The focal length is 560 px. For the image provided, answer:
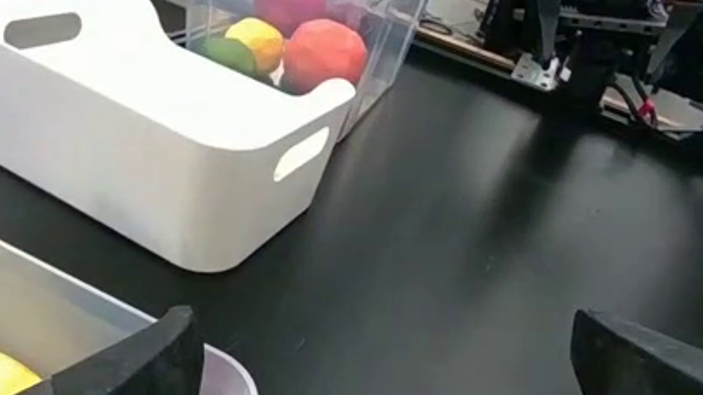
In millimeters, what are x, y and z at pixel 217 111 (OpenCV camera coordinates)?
(-90, -57, 380)

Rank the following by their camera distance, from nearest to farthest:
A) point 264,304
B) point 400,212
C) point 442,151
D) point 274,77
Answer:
point 264,304 < point 400,212 < point 274,77 < point 442,151

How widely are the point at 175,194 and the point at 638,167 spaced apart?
511 millimetres

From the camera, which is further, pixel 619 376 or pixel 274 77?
pixel 274 77

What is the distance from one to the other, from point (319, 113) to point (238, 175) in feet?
0.209

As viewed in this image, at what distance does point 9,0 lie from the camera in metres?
0.327

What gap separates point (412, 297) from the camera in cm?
32.4

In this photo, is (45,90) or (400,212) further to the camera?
(400,212)

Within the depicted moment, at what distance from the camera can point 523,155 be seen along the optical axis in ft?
1.796

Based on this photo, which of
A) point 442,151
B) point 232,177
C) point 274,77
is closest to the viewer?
point 232,177

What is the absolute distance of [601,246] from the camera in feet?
1.420

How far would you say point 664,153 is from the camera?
659 millimetres

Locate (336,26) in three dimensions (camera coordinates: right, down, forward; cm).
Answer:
(-1.1, -12.2, 41.0)

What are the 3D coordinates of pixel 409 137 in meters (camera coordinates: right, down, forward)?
(0.052, -0.053, 0.511)

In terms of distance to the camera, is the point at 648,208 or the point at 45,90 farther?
the point at 648,208

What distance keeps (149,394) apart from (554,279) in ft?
1.127

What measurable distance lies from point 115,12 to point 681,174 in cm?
58.0

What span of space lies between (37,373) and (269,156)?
132 millimetres

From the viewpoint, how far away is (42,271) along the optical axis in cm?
17.6

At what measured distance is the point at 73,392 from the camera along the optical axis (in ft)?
0.223

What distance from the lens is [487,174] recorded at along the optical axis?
1.601ft

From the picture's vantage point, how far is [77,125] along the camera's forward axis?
276mm

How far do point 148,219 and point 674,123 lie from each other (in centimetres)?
68.0
